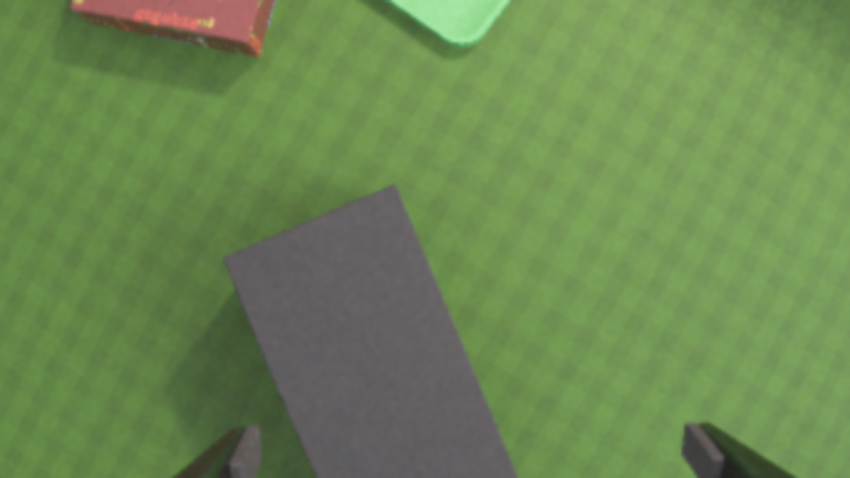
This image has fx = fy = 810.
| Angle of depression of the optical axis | 88 degrees |
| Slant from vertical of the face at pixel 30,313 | 90 degrees |
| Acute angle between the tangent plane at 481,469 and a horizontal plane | 0 degrees |
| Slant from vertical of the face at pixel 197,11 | 90 degrees |
